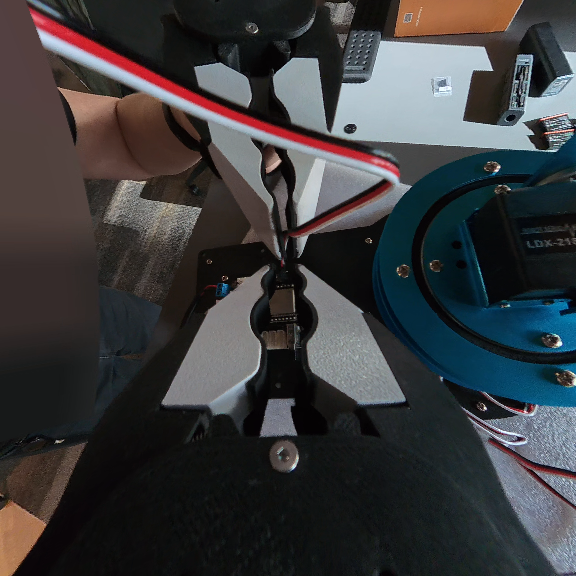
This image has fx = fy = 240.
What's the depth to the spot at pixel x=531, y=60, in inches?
Around 22.4in.
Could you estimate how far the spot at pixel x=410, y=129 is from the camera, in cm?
Around 62.7cm.
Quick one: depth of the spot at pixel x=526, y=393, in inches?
Around 3.8in.
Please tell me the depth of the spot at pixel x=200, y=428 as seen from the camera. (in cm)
Around 6.1cm.
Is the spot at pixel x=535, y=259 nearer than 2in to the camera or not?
No.
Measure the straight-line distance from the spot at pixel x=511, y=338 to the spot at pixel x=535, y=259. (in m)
Around 0.037m.
